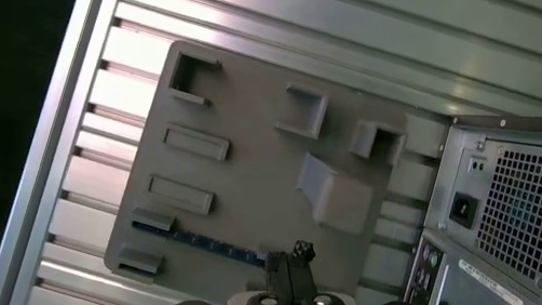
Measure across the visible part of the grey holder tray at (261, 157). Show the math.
Physical size: about 20.7 cm
Edges: (224, 300), (295, 71)
Size in pixels = sqrt((295 - 224)^2 + (300 - 71)^2) = 240 px
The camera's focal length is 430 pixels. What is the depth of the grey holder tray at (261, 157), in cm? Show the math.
Depth = focal length * physical size / size in pixels = 430 * 20.7 / 240 = 37.1 cm
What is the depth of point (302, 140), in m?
0.37
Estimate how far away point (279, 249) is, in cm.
37.2
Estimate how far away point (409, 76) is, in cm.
38.4
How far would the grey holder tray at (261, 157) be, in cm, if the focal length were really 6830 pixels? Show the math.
Depth = focal length * physical size / size in pixels = 6830 * 20.7 / 240 = 589.1 cm
